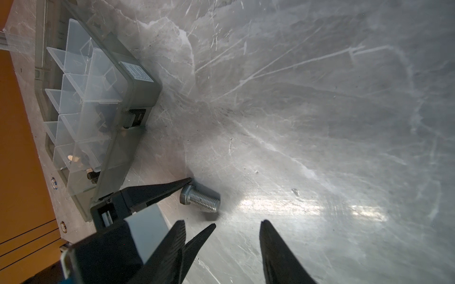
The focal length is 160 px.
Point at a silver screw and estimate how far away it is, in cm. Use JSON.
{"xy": [190, 196], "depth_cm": 20.7}
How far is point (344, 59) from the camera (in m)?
0.124
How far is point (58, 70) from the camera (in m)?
0.277
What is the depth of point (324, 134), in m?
0.138
